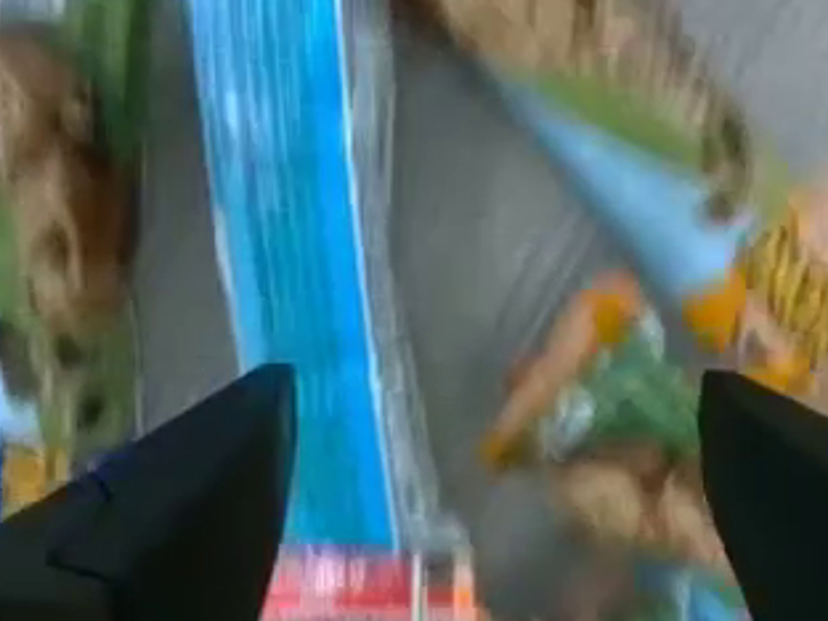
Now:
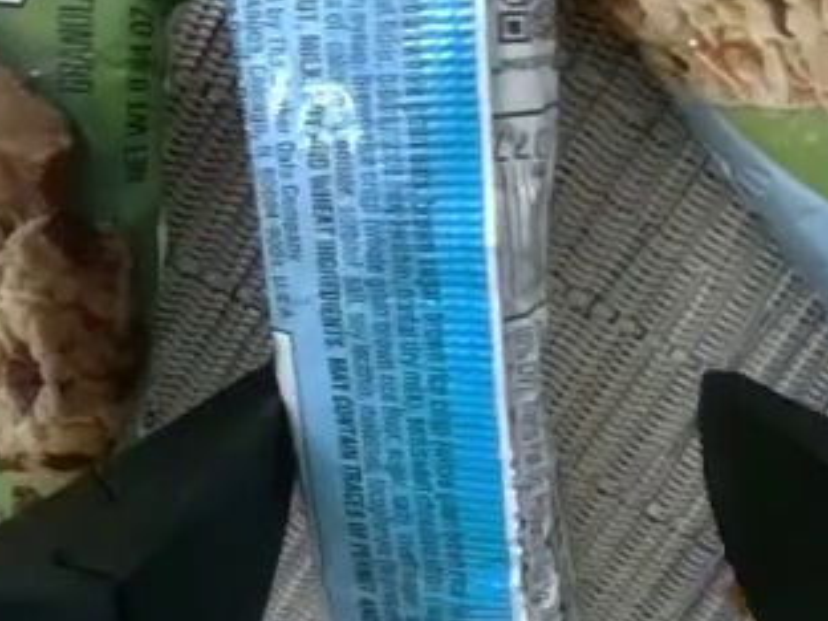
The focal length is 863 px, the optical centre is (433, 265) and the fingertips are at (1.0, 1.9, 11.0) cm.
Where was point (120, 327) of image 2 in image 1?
[120, 223]
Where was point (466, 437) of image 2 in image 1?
[338, 272]
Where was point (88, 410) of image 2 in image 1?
[101, 270]
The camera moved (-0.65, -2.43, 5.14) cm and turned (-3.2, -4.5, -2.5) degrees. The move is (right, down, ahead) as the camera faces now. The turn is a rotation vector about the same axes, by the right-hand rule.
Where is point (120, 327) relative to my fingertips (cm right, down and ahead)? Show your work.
Same point in image 1: (120, 223)
Lens distortion: small
Without the rotation = (120, 223) rotated by (3.2, 4.5, 2.5) degrees = (197, 164)
Disparity in y = 164 - 327 = -163 px
Pixels from centre = 164 - 265 = -101 px
Depth = (focal length * move down - pixels from centre * move ahead) / disparity = (863 * (-2.43) - (-101) * 5.14) / (-163) = (-2097.09 - (-519.14)) / (-163) = -1577.95 / (-163) = 9.7 cm
Right of the camera = (x - centre x) * depth / focal length = (120 - 433) * 9.7 / 863 = -3.5 cm
Down from the camera = (y - centre y) * depth / focal length = (327 - 265) * 9.7 / 863 = 0.7 cm
From the fingertips = (right, down, depth) - fingertips = (-3.5, 0.7, 9.7) - (1.0, 1.9, 11.0) = (-4.5, -1.2, -1.3) cm
Between the fingers? maybe
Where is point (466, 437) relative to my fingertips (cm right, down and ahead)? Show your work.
Same point in image 1: (338, 272)
Lens distortion: small
Without the rotation = (338, 272) rotated by (3.2, 4.5, 2.5) degrees = (407, 221)
Disparity in y = 221 - 437 = -216 px
Pixels from centre = 221 - 265 = -44 px
Depth = (focal length * move down - pixels from centre * move ahead) / disparity = (863 * (-2.43) - (-44) * 5.14) / (-216) = (-2097.09 - (-226.16)) / (-216) = -1870.93 / (-216) = 8.7 cm
Right of the camera = (x - centre x) * depth / focal length = (466 - 433) * 8.7 / 863 = 0.3 cm
Down from the camera = (y - centre y) * depth / focal length = (437 - 265) * 8.7 / 863 = 1.7 cm
From the fingertips = (right, down, depth) - fingertips = (0.3, 1.7, 8.7) - (1.0, 1.9, 11.0) = (-0.7, -0.2, -2.3) cm
Between the fingers? yes
